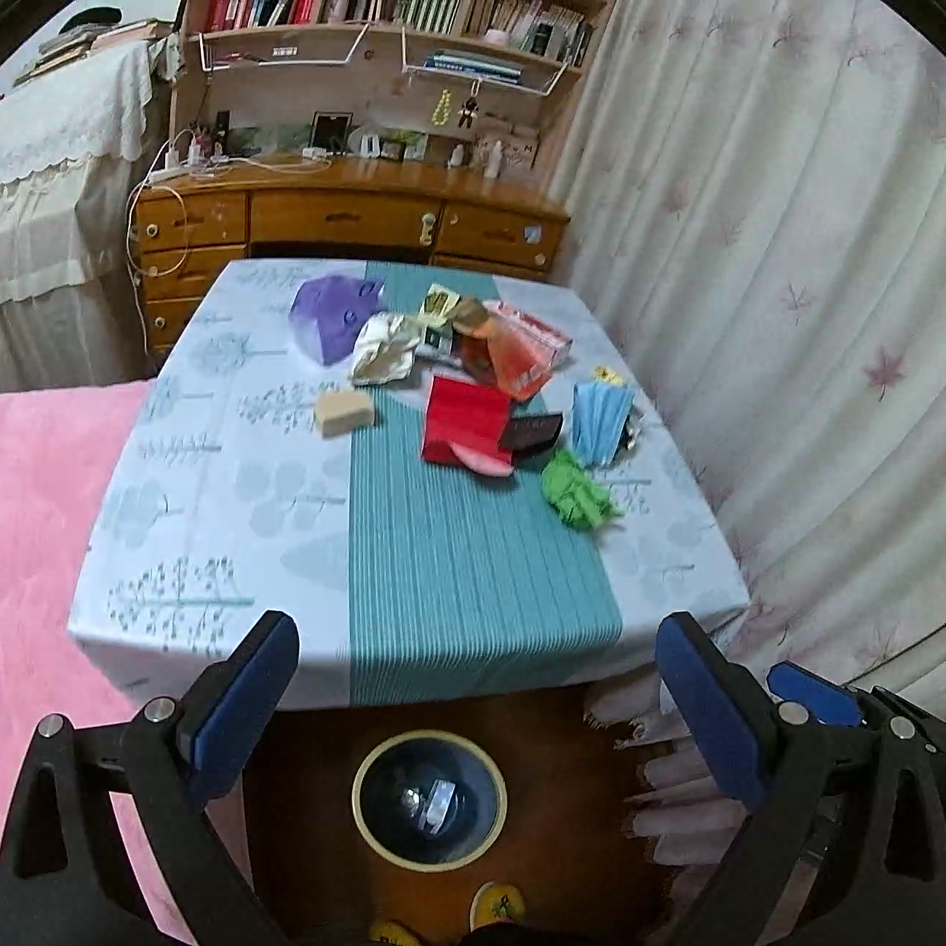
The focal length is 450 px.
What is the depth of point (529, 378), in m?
0.549
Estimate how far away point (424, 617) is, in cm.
33.4
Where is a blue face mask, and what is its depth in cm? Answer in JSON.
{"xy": [601, 408], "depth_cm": 45.0}
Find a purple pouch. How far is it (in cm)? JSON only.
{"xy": [330, 313], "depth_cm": 47.6}
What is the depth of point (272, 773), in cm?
70.8
